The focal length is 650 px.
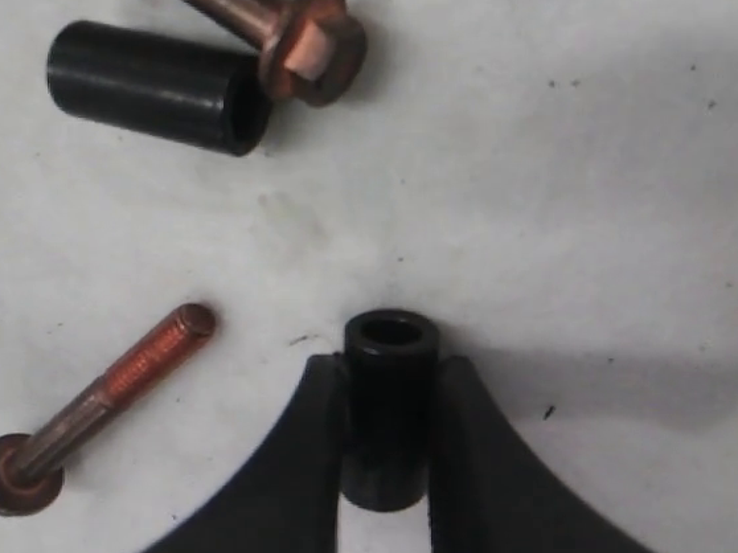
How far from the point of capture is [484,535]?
0.069m

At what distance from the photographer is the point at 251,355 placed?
0.141 meters

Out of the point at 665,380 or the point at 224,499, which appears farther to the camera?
the point at 665,380

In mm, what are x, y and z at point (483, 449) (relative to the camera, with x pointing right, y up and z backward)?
(15, -23, -87)

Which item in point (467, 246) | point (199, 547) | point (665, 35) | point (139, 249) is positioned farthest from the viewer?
point (139, 249)

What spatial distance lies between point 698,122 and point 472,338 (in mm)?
54

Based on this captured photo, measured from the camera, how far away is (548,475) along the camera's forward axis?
0.081 meters

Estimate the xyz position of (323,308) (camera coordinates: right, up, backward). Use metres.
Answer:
(-0.009, -0.006, -0.132)

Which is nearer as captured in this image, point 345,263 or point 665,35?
point 665,35

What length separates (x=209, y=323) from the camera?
13.7 centimetres

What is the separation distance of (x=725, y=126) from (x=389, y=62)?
5.5 cm

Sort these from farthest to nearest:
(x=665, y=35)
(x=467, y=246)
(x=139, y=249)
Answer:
1. (x=139, y=249)
2. (x=467, y=246)
3. (x=665, y=35)

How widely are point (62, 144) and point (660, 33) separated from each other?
11.5 centimetres

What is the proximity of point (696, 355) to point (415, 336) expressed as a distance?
49 millimetres

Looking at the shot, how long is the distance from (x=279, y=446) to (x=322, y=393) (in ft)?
0.051

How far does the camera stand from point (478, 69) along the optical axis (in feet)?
0.350

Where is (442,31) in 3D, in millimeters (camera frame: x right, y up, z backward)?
(12, 41, -106)

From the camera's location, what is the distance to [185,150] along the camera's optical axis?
0.128 m

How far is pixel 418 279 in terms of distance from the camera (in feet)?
0.405

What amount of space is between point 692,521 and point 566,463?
2.5cm

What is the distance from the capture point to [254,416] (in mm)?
146

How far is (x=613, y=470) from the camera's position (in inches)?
4.96
